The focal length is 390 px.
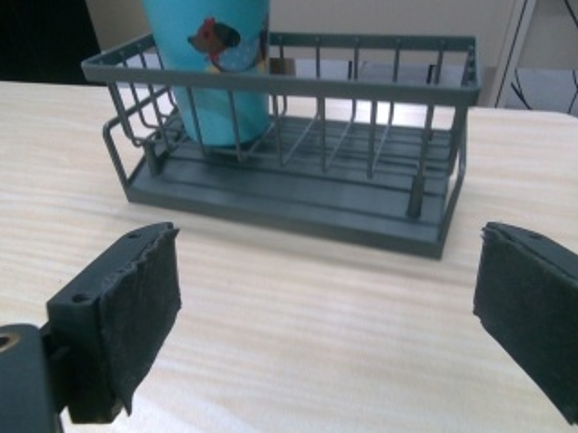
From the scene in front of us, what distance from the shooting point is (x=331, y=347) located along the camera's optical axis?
19.5cm

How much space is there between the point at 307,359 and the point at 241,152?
0.134m

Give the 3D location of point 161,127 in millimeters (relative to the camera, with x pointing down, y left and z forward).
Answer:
(-62, 88, 271)

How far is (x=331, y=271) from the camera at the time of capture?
234mm

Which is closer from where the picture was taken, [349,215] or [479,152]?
[349,215]

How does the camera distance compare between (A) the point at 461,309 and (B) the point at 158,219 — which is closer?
(A) the point at 461,309

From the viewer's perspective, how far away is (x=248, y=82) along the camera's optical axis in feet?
0.689

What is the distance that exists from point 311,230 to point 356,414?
11.7cm

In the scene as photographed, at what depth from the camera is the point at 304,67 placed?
5.220 feet

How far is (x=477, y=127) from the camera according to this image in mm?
367

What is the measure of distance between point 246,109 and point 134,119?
227 mm

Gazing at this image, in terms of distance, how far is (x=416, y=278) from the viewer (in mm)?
226

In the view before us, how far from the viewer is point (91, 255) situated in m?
0.260

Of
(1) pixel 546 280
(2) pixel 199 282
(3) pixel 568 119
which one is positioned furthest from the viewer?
(3) pixel 568 119

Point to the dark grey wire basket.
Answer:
(297,152)

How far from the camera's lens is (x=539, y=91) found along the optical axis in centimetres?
158.8

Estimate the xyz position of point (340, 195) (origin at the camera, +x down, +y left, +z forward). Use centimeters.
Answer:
(-1.4, -3.4, 25.8)
